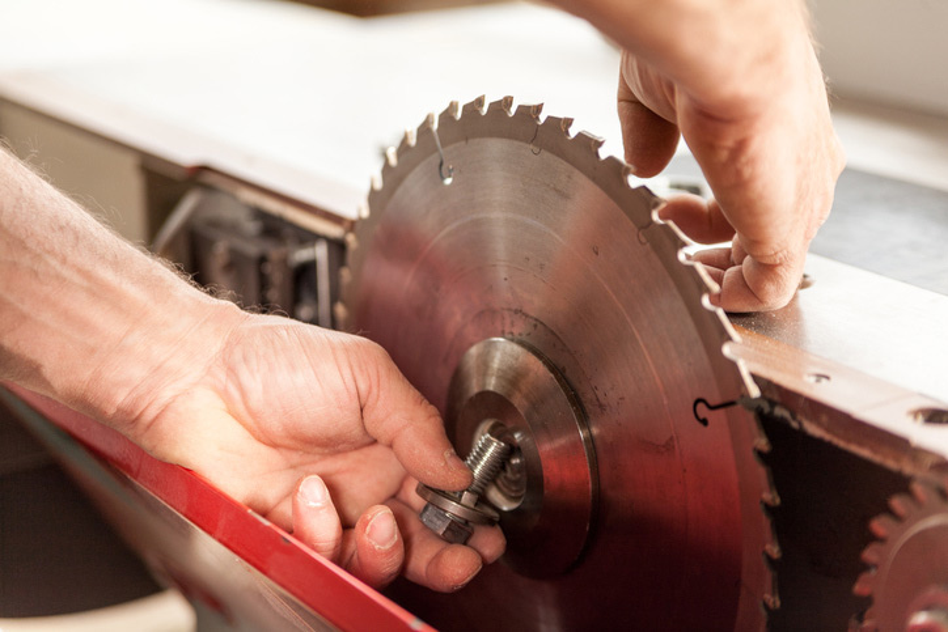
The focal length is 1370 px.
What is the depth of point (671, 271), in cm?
43.8
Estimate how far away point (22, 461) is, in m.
0.648
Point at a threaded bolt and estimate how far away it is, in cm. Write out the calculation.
Position in the image: (486, 461)
Edge pixels: (473, 492), (496, 438)
Apparent size = sqrt((496 - 473)^2 + (492 - 438)^2) = 59 px
True size: about 2.2 cm
Depth = focal length * true size / apparent size = 1370 * 2.2 / 59 = 51.1 cm
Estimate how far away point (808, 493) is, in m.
0.451
